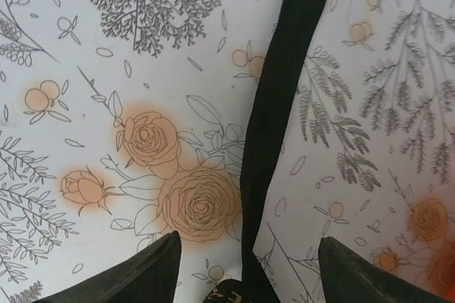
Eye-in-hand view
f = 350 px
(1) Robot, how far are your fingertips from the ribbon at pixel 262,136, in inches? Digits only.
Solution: 2.3
